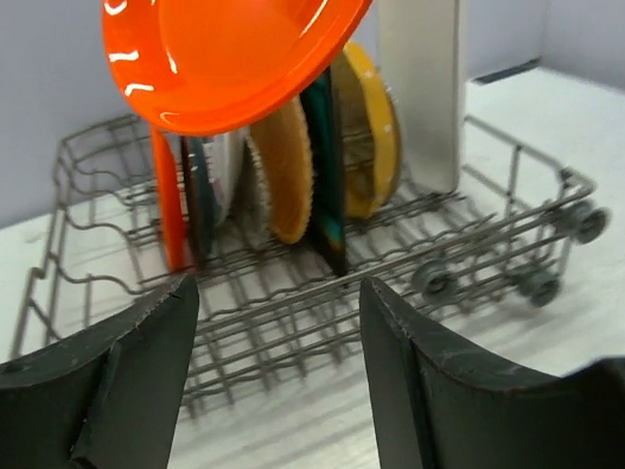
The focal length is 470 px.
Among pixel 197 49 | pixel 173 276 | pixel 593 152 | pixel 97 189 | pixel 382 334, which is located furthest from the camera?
pixel 97 189

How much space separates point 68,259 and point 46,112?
19.8 centimetres

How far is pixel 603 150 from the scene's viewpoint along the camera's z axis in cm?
56.6

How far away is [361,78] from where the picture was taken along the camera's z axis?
0.397 m

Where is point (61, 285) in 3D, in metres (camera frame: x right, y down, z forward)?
(-0.276, 0.056, 0.497)

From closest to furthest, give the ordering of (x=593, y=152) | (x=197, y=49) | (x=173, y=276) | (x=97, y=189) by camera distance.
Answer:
(x=197, y=49) < (x=173, y=276) < (x=593, y=152) < (x=97, y=189)

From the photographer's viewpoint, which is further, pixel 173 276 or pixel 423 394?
pixel 173 276

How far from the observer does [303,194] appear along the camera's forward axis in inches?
16.19

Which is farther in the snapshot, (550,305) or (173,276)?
(173,276)

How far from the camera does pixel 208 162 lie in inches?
17.15

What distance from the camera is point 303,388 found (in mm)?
355

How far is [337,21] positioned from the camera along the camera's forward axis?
16.9 centimetres

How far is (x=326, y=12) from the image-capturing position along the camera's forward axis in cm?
18.0

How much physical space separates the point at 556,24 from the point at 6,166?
886 millimetres

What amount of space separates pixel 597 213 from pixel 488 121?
0.370 m

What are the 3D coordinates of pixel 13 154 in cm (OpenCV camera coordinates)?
(-38.9, -10.3, 58.5)

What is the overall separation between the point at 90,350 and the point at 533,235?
44.1 centimetres

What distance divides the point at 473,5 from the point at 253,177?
0.540 meters

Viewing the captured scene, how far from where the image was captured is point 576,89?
713 millimetres

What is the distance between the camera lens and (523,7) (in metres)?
0.787

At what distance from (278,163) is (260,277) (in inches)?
4.50

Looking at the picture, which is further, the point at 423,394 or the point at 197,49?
the point at 197,49

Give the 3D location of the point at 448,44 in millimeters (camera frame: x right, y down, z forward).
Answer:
(124, -173, 428)
